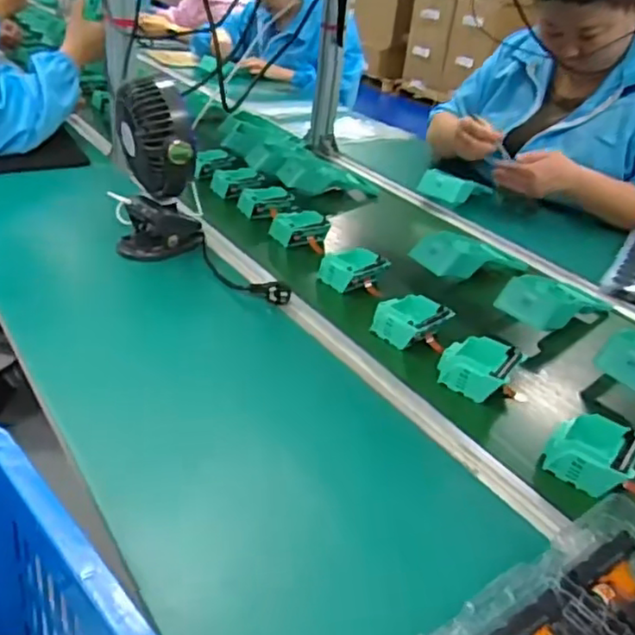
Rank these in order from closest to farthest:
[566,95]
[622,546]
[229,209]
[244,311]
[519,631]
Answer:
[519,631], [622,546], [244,311], [229,209], [566,95]

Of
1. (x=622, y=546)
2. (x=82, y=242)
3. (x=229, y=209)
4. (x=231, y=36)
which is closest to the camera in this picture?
(x=622, y=546)

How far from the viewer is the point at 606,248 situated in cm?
128.7

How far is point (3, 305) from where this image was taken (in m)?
0.803

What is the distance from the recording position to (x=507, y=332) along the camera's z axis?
0.884 metres

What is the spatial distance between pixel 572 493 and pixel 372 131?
58.57 inches

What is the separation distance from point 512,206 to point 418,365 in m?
0.702

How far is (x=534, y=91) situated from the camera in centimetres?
138.2

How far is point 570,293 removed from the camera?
972mm

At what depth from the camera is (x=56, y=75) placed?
1.307 metres

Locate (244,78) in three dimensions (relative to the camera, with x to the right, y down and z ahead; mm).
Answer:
(-272, -892, 2385)

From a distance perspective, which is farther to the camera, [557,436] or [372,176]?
[372,176]

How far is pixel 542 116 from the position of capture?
1.364 metres

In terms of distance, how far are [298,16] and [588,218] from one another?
1.456m

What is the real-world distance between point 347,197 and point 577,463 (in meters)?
0.820

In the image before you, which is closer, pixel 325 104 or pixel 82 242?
pixel 82 242

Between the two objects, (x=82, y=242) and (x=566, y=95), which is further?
(x=566, y=95)

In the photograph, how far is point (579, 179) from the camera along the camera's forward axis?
1.217 metres

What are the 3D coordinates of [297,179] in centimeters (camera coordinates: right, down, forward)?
(-3.9, -26.5, 123.3)

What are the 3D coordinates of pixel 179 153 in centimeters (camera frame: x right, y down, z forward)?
(-18.1, -21.4, 83.5)

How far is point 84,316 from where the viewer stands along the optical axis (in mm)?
823

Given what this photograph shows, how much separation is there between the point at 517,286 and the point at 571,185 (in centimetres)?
45.6

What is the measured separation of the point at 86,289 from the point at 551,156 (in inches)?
34.11
